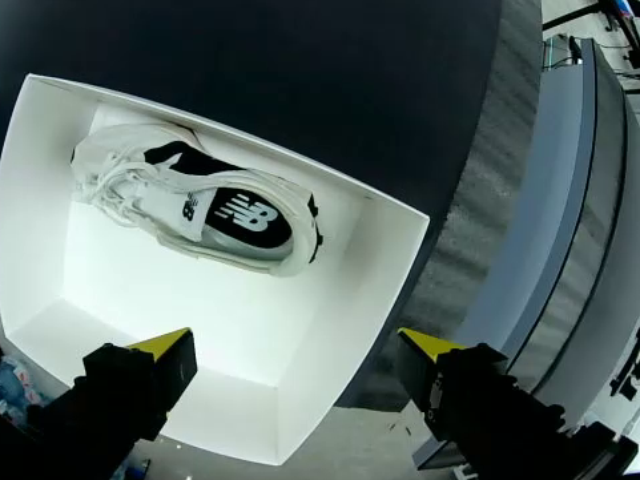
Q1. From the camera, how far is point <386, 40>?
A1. It's about 283 mm away.

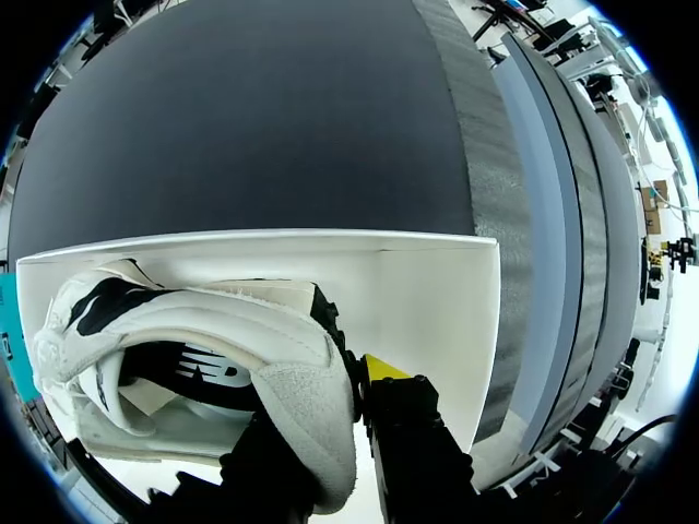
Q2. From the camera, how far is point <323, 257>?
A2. It's about 203 mm away.

